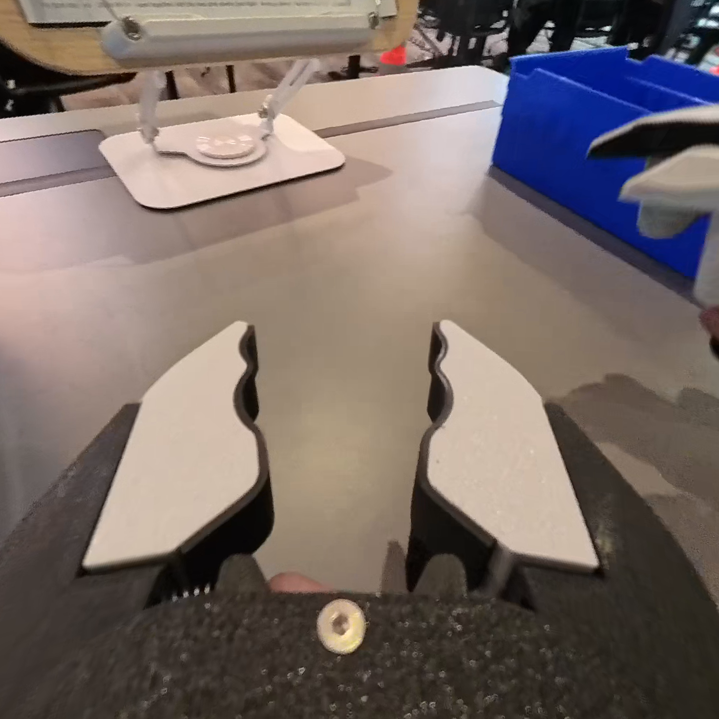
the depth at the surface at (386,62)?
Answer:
1.624 meters.
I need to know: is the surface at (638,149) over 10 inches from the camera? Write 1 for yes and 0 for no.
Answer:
0
